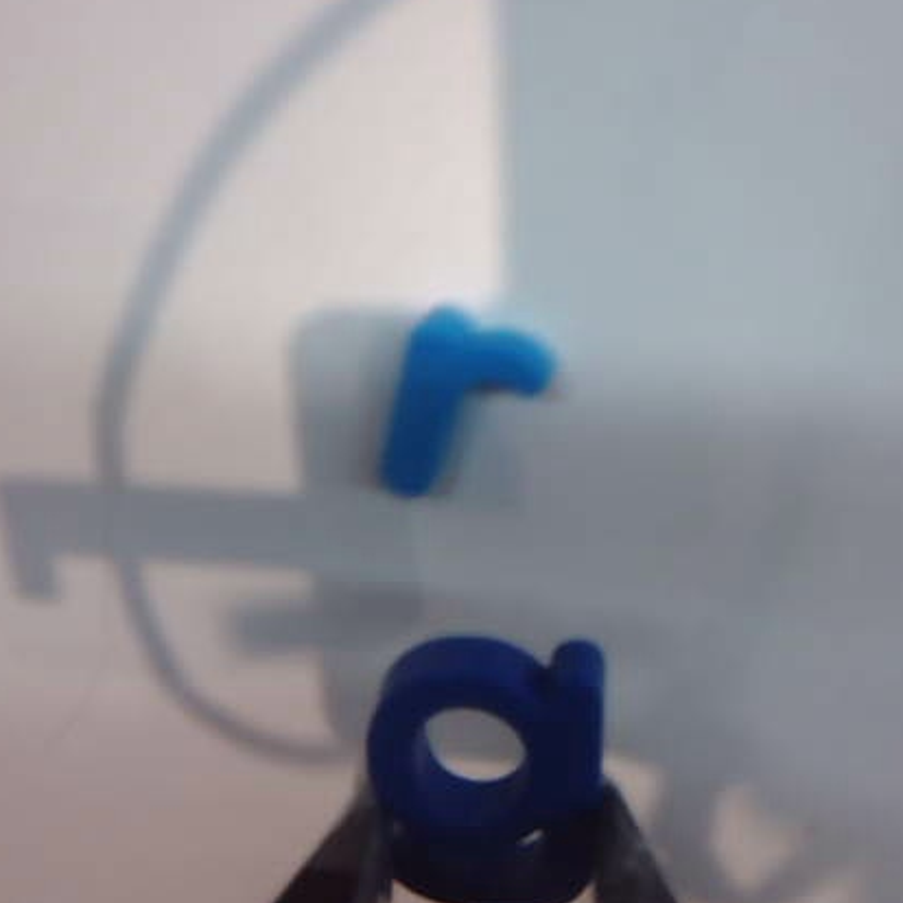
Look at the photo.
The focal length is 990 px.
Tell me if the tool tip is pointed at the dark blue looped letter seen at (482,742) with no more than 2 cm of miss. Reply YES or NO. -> NO.
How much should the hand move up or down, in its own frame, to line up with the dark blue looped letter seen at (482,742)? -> Down: 3.0 cm.
